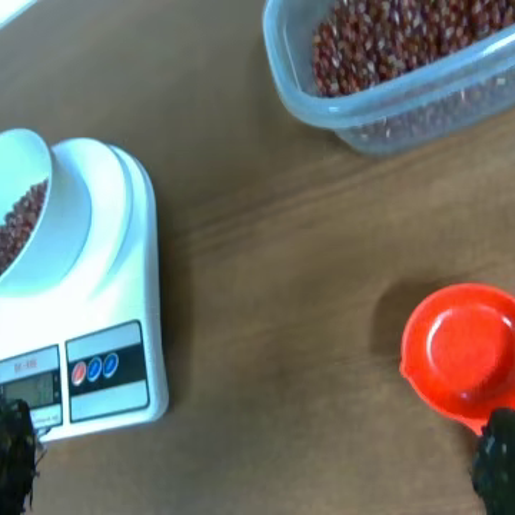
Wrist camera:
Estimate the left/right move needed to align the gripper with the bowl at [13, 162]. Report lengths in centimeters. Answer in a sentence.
Seen from the wrist camera, the bowl at [13, 162] is offset from the fingertips by 18.5 centimeters left.
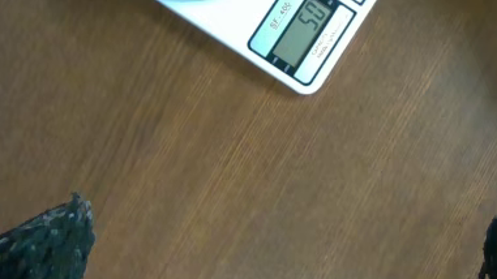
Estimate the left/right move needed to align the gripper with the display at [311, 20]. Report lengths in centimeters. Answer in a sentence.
Seen from the wrist camera, the display at [311, 20] is offset from the fingertips by 1.2 centimeters right.
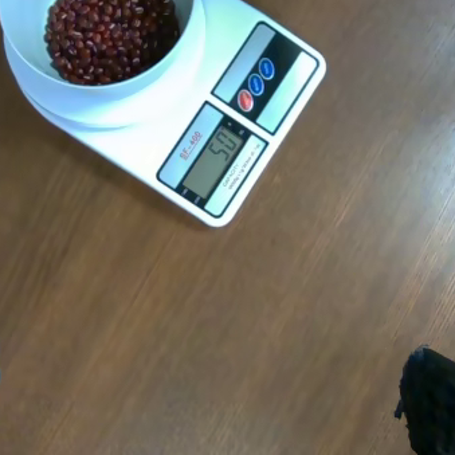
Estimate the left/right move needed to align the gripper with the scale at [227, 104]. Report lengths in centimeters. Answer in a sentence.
Seen from the wrist camera, the scale at [227, 104] is offset from the fingertips by 1.6 centimeters right.
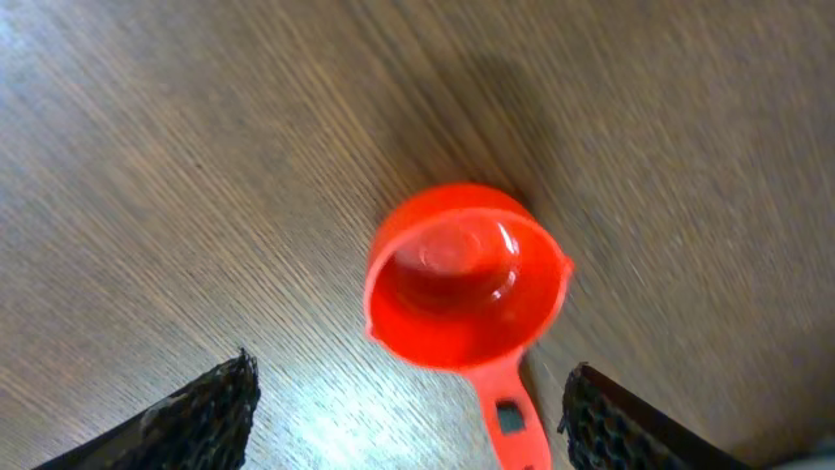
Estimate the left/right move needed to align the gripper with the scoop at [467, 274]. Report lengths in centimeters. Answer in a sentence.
Seen from the wrist camera, the scoop at [467, 274] is offset from the fingertips by 1.8 centimeters right.
